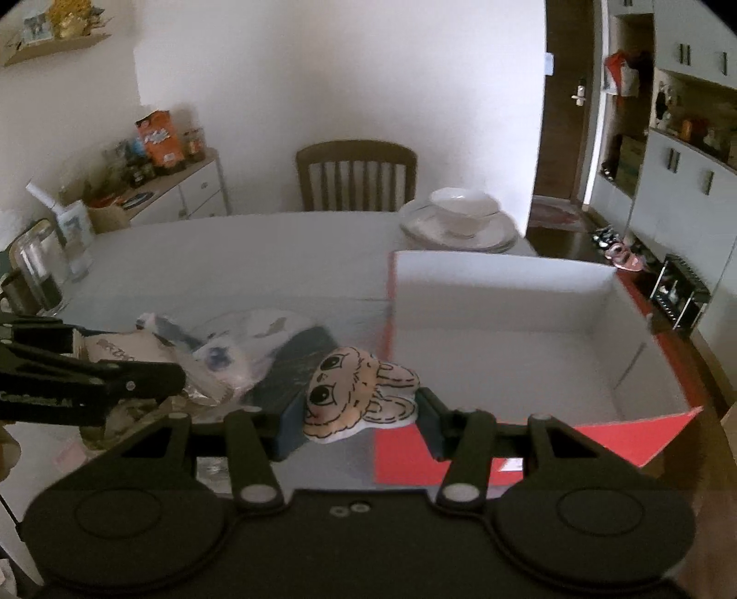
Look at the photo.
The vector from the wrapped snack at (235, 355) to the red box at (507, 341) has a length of 31.1 cm.
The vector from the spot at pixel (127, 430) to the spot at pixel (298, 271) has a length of 42.3 cm.
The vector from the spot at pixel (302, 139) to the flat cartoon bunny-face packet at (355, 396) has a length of 127.3 cm.
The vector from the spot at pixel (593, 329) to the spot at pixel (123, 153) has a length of 152.4 cm.
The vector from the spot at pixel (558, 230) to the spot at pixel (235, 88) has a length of 230.8 cm.
